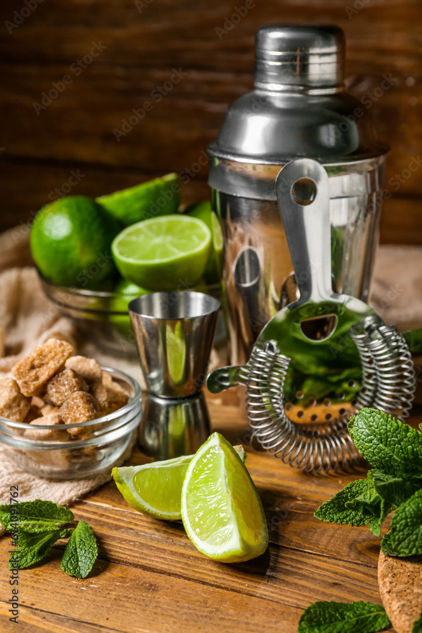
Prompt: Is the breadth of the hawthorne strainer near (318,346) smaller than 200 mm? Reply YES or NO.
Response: YES

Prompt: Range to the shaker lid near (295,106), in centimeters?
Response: 45.7 cm

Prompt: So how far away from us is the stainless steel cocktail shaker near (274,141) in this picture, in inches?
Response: 17.9 in

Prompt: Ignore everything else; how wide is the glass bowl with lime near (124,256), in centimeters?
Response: 10.2 cm

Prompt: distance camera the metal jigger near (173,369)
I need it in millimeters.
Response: 460 mm

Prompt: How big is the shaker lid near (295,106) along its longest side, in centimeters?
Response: 9.2 cm

